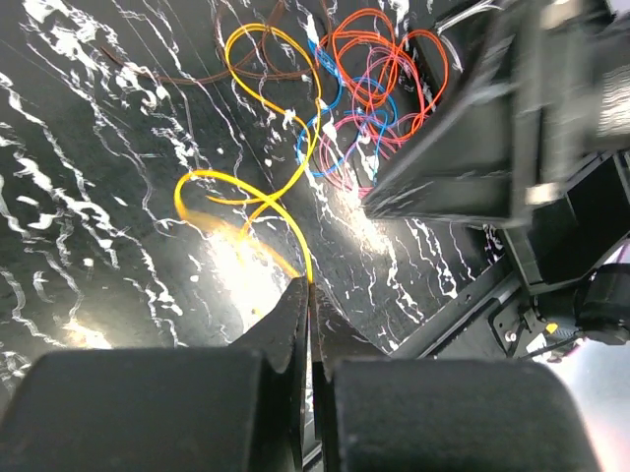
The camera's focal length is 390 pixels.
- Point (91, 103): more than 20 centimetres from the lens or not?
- yep
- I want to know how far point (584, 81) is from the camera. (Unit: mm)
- 170 millimetres
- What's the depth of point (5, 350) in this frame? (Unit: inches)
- 12.1 inches
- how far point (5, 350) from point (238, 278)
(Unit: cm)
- 19.6 centimetres
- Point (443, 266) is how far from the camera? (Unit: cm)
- 47.7 centimetres
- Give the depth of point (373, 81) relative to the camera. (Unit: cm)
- 43.8 centimetres
